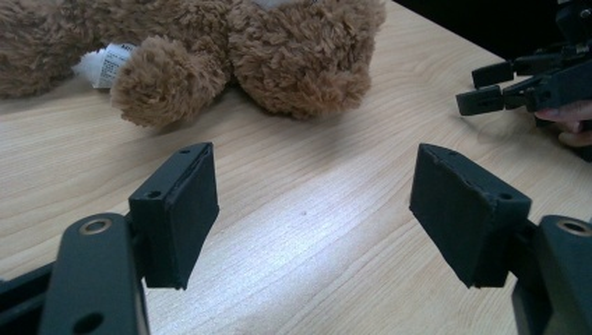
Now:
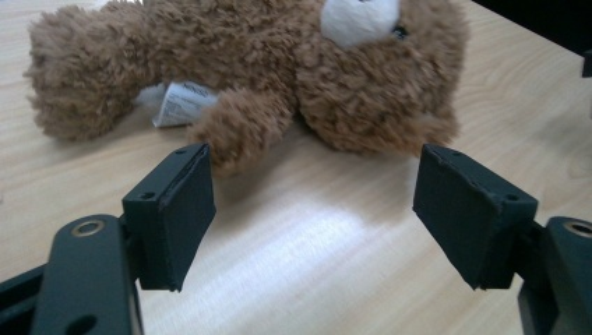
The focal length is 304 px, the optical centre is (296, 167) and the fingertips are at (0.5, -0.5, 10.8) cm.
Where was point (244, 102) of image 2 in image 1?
[172, 47]
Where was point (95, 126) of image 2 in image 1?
[29, 82]
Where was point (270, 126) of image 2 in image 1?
[198, 74]
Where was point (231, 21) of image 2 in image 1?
out of view
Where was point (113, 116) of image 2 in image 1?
[50, 75]
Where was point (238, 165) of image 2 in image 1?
[165, 104]
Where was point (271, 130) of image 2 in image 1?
[200, 79]
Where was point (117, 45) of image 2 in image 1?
[55, 3]
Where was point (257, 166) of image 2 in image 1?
[195, 125]
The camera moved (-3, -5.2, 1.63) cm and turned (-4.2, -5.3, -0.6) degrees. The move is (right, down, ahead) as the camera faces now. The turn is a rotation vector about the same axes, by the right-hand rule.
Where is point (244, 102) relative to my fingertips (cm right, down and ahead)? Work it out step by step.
Same point in image 1: (172, 47)
Lens distortion: small
Corrected for the turn = (172, 47) rotated by (4.2, 5.3, 0.6) degrees = (202, 24)
Disparity in y = 24 − 102 = -78 px
Pixels from centre = 24 − 167 = -143 px
Depth = (focal length × move down − pixels from centre × move ahead) ÷ disparity = (304 × (-5.2) − (-143) × 1.63) ÷ (-78) = (-1580.8 − (-233.09)) ÷ (-78) = -1347.71 ÷ (-78) = 17.3 cm
Right of the camera = (x − centre x) × depth ÷ focal length = (244 − 296) × 17.3 ÷ 304 = -3.0 cm
Down from the camera = (y − centre y) × depth ÷ focal length = (102 − 167) × 17.3 ÷ 304 = -3.7 cm
Offset = (right, down, depth) − fingertips = (-3.0, -3.7, 17.3) − (0.5, -0.5, 10.8) = (-3.5, -3.2, 6.5) cm
Between the fingers? no
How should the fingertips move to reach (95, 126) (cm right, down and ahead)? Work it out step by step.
Same point in image 1: (29, 82)
Lens distortion: small
Corrected for the turn = (29, 82) rotated by (4.2, 5.3, 0.6) degrees = (71, 62)
Disparity in y = 62 − 126 = -64 px
Pixels from centre = 62 − 167 = -105 px
Depth = (focal length × move down − pixels from centre × move ahead) ÷ disparity = (304 × (-5.2) − (-105) × 1.63) ÷ (-64) = (-1580.8 − (-171.15)) ÷ (-64) = -1409.65 ÷ (-64) = 22.0 cm
Right of the camera ≈ -14.7 cm
Down from the camera ≈ -3.0 cm
Offset = (right, down, depth) − fingertips = (-14.7, -3.0, 22.0) − (0.5, -0.5, 10.8) = (-15.2, -2.5, 11.2) cm
Between the fingers? no
